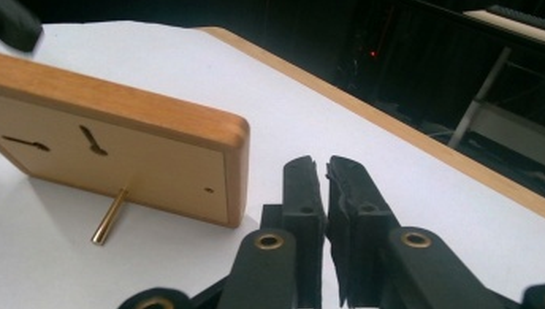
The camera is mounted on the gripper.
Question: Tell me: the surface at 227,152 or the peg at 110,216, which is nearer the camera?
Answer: The surface at 227,152

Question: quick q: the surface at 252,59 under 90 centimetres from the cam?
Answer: Yes

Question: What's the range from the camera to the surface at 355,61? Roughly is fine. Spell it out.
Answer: One hundred ninety-four centimetres

